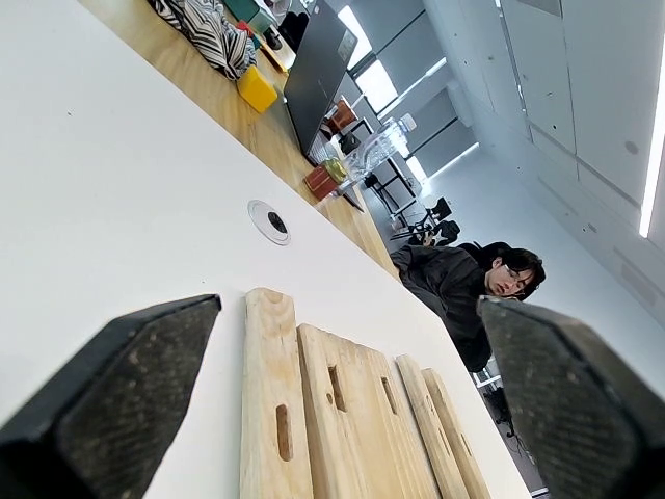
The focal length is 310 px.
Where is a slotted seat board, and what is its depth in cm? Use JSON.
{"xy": [353, 415], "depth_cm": 24.1}
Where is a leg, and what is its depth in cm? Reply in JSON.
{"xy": [273, 406], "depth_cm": 18.2}
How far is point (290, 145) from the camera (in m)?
0.631
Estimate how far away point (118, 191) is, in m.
0.205
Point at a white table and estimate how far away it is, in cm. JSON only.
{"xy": [105, 156], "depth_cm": 21.2}
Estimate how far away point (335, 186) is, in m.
0.603
